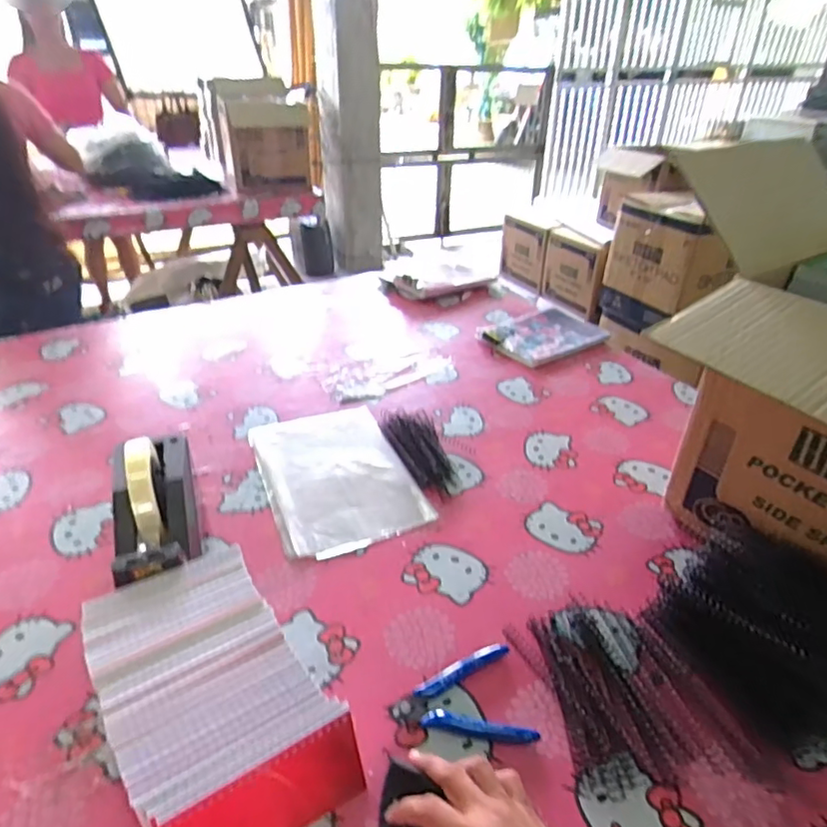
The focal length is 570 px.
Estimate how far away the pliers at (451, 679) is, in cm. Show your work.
Edge pixels: (390, 709), (540, 737)
True size across the view ≈ 13.3 cm
Size in pixels = sqrt((540 - 390)^2 + (737 - 709)^2) = 153 px
Depth = focal length * true size / size in pixels = 570 * 13.3 / 153 = 49.5 cm
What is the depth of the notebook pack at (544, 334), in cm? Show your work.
Edge pixels: (480, 333), (607, 338)
True size across the view ≈ 24.4 cm
Size in pixels = sqrt((607 - 480)^2 + (338 - 333)^2) = 127 px
Depth = focal length * true size / size in pixels = 570 * 24.4 / 127 = 109.5 cm
